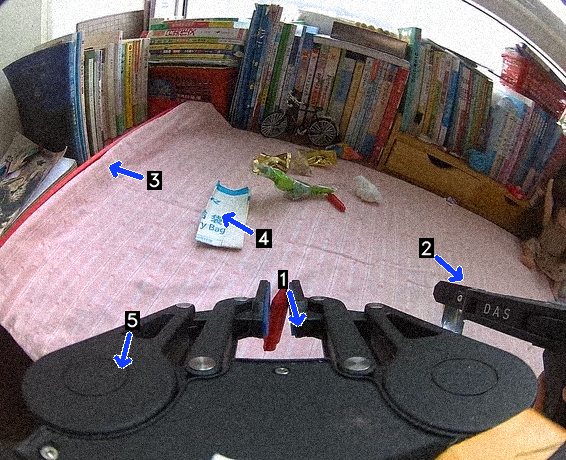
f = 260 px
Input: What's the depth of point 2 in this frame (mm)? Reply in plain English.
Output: In this image, the depth of point 2 is roughly 364 mm.
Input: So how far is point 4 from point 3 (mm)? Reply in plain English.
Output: Point 3 lies at a distance from point 4 of about 221 mm.
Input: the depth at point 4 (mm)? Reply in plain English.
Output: Point 4 is at a depth of 372 mm.
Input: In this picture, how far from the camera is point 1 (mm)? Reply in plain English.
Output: In this image, the depth of point 1 is roughly 100 mm.
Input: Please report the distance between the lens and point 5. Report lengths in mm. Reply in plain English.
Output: Seen from the camera, point 5 lies at a depth of 51 mm.
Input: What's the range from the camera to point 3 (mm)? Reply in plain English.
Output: Point 3 is at a depth of 374 mm.
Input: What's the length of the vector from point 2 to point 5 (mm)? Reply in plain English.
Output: Measured in 3D, the distance from point 2 to point 5 is 467 mm.
